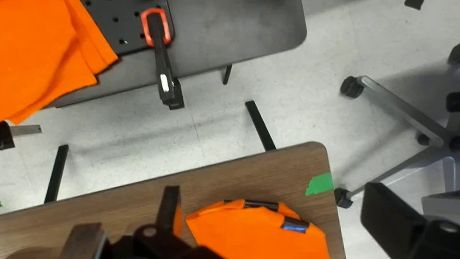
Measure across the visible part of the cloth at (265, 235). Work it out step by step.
Physical size ≈ 18.4 cm
Endpoints: (196, 241), (323, 231)
Size in pixels = sqrt((323 - 196)^2 + (241 - 231)^2) = 127 px
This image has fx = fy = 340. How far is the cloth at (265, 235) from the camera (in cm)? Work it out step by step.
Depth = focal length * physical size / size in pixels = 340 * 18.4 / 127 = 49.3 cm
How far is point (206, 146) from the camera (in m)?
1.224
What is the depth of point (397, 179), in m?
1.074
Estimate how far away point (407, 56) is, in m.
1.184
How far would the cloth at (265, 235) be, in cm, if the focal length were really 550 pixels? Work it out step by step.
Depth = focal length * physical size / size in pixels = 550 * 18.4 / 127 = 79.7 cm
